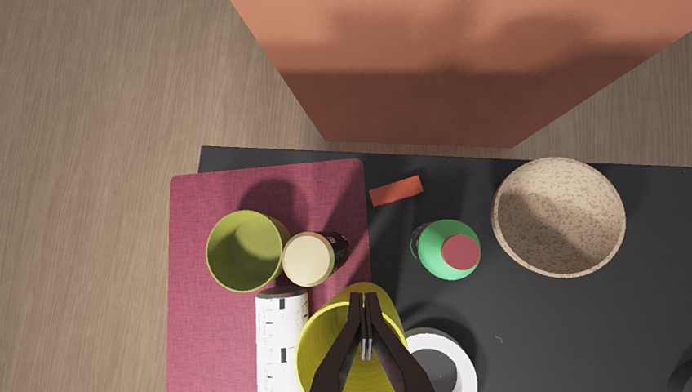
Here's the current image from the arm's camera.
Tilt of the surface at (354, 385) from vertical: 3 degrees
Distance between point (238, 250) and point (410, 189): 26 cm
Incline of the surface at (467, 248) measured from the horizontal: 0 degrees
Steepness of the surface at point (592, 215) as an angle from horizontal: 58 degrees
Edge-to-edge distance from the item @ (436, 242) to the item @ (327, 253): 8 cm
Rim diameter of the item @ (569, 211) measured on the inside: 13 cm
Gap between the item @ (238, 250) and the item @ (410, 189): 13 cm
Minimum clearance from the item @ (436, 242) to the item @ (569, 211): 4 cm
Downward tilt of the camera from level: 80 degrees
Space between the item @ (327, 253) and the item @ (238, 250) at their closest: 3 cm
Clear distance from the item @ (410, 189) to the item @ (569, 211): 8 cm
